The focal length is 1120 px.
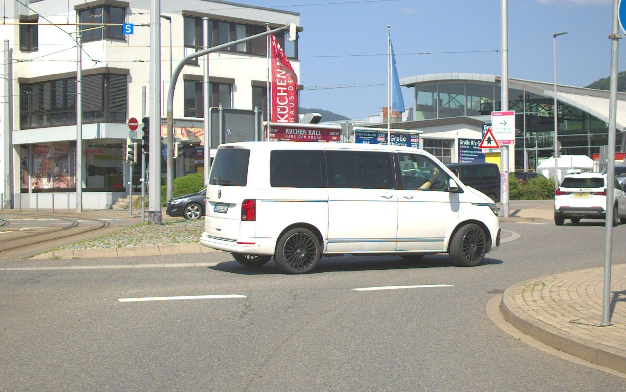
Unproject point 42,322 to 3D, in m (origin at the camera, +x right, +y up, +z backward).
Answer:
(-2.75, -1.33, -11.44)

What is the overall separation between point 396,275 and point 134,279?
393 cm

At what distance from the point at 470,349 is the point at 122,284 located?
7.10 meters

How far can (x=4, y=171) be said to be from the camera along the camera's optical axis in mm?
63068

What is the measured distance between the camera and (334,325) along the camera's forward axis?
11.1 m

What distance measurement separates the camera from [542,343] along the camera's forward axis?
389 inches

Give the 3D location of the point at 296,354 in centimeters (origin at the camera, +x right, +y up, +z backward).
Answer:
(-12, -136, -945)

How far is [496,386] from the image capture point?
8041 millimetres

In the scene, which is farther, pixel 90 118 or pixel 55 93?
pixel 55 93

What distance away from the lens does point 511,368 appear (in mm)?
8810

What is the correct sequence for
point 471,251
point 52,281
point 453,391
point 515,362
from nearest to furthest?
point 453,391
point 515,362
point 52,281
point 471,251

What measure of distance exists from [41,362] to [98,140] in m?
48.5

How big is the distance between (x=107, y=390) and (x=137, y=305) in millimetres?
4954

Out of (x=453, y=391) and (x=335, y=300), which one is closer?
(x=453, y=391)

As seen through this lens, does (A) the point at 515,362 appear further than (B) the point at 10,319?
No

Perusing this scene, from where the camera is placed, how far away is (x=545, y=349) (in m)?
9.73

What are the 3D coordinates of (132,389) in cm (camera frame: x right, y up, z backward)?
(-128, -140, -800)

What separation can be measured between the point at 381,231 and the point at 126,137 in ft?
133

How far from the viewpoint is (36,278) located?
54.4 feet

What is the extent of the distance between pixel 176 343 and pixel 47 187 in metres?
53.8

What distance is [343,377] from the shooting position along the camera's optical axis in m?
8.37

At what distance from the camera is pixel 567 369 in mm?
8747

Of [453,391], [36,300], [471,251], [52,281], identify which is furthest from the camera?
[471,251]
